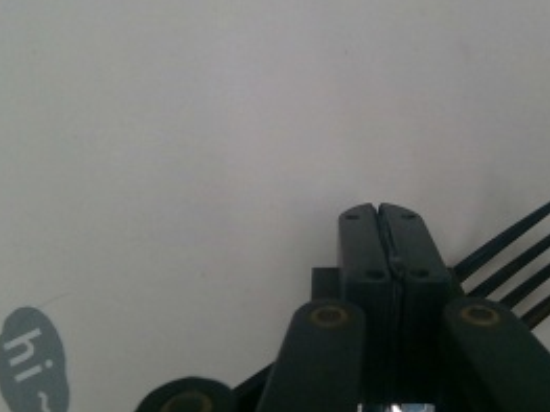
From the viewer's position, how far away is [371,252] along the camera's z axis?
80 mm

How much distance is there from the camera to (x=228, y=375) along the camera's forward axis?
0.386ft

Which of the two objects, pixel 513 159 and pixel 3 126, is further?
pixel 3 126

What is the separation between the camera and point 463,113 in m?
0.115

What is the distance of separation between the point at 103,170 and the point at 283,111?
2.01 inches

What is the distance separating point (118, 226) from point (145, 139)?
0.025 m

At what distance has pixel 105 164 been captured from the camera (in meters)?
0.130

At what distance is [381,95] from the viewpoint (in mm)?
120

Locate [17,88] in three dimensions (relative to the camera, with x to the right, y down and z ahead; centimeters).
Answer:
(-7.1, -3.3, 13.7)

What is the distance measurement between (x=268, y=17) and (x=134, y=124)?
0.154ft

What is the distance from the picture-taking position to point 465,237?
112mm

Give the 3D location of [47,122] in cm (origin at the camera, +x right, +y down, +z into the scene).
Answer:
(-6.2, -2.3, 13.4)

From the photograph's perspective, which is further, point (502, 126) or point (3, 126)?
point (3, 126)

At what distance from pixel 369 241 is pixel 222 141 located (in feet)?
0.191

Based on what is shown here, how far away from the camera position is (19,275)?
0.130 metres

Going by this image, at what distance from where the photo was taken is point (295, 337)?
65 millimetres

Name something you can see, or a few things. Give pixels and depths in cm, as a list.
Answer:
- tray (153, 120): 13.0 cm
- dark tines (540, 249): 10.7 cm
